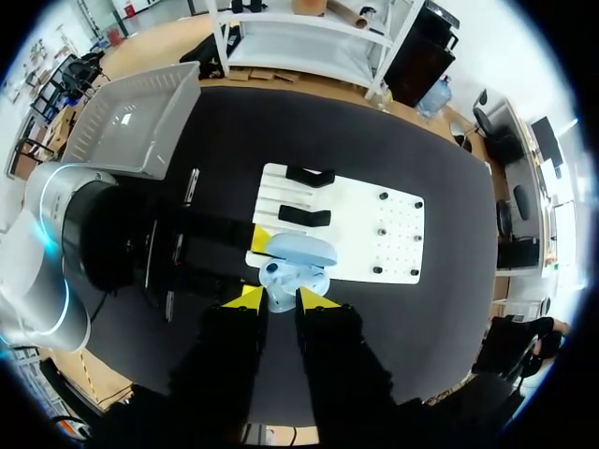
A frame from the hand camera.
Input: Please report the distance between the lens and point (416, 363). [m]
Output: 0.257
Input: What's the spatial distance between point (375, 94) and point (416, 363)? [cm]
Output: 160.3
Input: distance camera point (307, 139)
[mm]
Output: 320
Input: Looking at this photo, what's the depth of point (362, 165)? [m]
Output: 0.319
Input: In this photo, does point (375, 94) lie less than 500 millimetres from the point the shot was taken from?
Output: No
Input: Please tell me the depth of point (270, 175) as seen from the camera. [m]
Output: 0.297
